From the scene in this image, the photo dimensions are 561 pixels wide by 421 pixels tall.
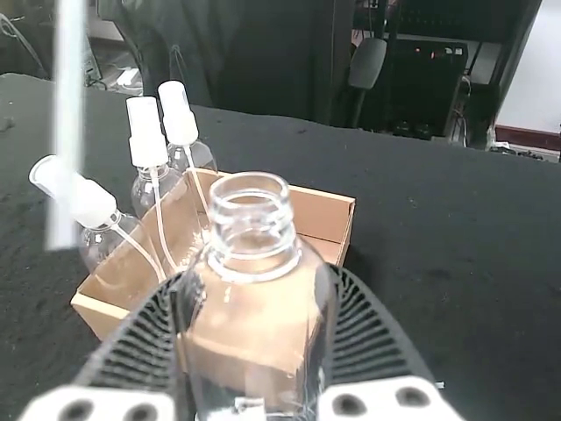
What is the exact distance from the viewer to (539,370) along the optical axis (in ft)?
0.814

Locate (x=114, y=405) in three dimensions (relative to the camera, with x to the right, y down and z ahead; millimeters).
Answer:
(-30, 37, 74)

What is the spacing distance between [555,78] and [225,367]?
66.08 inches

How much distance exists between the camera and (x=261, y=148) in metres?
0.444

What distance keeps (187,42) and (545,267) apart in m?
0.595

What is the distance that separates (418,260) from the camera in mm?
317

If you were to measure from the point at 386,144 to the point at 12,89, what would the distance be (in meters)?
0.555

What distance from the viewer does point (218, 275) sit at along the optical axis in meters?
0.104

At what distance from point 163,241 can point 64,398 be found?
0.230 m

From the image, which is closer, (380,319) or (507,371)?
(380,319)

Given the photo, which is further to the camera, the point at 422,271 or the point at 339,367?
the point at 422,271

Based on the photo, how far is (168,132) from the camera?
0.942ft

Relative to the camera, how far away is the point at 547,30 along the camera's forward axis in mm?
1326

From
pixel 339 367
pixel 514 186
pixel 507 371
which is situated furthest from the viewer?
pixel 514 186

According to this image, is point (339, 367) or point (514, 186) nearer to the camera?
point (339, 367)

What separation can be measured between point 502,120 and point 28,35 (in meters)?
1.988

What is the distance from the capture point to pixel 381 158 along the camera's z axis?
413mm

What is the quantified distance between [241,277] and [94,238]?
0.512ft

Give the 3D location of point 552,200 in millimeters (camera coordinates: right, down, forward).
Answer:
(241, -5, 346)

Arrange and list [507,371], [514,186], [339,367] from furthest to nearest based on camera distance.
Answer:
[514,186] → [507,371] → [339,367]

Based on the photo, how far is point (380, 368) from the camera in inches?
3.34

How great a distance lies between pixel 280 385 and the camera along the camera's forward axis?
0.106 metres

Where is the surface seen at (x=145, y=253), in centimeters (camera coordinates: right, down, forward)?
(-8.8, 3.1, 26.8)
